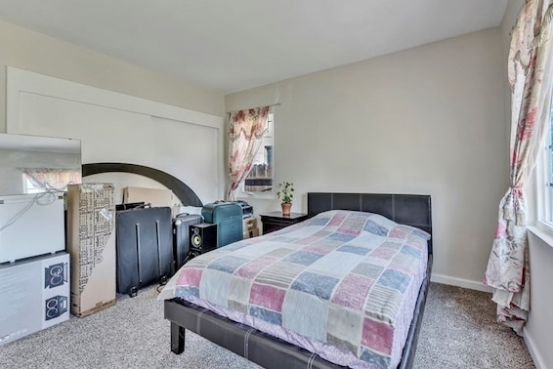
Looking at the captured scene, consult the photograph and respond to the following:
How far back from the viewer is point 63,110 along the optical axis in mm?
2934

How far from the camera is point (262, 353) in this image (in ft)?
4.64

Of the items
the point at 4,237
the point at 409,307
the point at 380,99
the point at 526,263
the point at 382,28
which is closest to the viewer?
the point at 409,307

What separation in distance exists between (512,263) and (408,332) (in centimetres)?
112

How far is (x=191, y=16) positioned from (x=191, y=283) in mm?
2302

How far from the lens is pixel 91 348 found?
197 cm

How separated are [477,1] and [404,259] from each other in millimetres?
2273

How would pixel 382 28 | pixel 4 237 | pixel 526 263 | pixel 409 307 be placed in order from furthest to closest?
pixel 382 28 → pixel 4 237 → pixel 526 263 → pixel 409 307

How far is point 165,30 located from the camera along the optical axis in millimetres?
2674

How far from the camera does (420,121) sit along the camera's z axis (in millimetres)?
2910

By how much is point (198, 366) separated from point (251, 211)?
2.68 meters

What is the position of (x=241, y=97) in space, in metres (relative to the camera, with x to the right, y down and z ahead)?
(-0.58, -1.49, 4.47)

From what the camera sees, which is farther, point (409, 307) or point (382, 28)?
point (382, 28)

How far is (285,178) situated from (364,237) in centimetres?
184

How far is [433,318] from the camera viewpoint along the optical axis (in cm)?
217

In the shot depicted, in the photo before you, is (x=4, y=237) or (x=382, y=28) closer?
(x=4, y=237)

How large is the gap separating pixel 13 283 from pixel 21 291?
0.08m

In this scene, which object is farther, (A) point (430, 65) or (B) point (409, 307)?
(A) point (430, 65)

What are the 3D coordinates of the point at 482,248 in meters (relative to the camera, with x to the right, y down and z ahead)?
(2.14, 0.66, 2.62)

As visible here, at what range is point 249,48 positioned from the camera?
3.01 metres

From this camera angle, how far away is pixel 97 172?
3147 mm

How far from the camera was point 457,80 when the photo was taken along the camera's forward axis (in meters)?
2.70

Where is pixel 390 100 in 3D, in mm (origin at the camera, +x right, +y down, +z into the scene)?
(1391, -1029, 3092)
